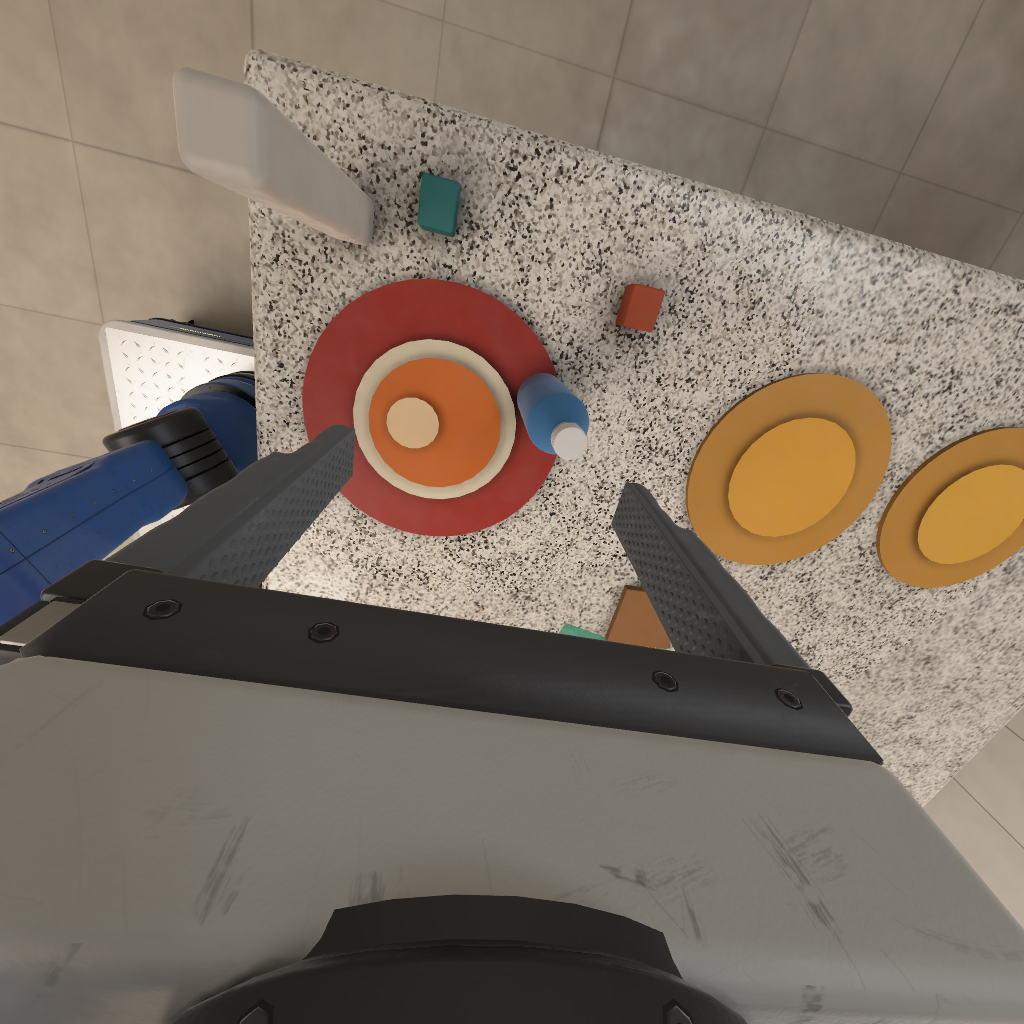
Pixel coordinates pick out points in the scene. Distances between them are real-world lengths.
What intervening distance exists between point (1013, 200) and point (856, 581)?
4.202ft

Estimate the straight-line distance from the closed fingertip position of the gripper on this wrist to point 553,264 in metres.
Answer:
0.443

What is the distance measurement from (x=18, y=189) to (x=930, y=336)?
1.888 m

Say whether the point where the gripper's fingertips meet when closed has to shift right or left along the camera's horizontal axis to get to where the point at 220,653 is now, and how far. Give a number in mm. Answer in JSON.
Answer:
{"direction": "left", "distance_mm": 31}

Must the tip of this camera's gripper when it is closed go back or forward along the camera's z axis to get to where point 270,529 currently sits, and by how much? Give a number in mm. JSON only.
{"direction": "back", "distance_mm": 84}

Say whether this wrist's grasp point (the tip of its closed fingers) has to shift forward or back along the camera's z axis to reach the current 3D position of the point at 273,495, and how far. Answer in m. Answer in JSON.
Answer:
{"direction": "back", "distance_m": 0.082}

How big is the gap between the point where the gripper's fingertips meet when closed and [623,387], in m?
0.461

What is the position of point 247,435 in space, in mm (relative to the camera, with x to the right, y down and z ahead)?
(-508, -147, 825)

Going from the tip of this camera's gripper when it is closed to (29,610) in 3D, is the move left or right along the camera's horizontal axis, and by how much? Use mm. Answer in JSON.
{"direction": "left", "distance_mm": 72}

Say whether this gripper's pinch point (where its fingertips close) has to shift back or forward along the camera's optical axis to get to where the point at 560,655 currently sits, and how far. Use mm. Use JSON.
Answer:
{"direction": "back", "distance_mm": 132}

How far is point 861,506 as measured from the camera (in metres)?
0.707

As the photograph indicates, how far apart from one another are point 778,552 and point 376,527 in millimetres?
674

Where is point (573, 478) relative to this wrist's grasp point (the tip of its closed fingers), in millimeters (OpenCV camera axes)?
(105, -35, 454)

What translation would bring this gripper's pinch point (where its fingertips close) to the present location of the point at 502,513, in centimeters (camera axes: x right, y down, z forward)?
(-0.5, 1.8, 46.3)

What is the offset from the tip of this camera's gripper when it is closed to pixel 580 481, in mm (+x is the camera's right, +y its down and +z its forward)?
(116, -31, 457)

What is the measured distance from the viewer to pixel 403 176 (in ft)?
1.598

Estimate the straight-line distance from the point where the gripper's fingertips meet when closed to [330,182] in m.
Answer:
0.331

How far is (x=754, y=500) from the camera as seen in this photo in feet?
2.231

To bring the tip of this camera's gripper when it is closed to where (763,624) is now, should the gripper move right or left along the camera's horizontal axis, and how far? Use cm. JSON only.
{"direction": "right", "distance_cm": 8.0}

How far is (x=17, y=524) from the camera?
374 millimetres
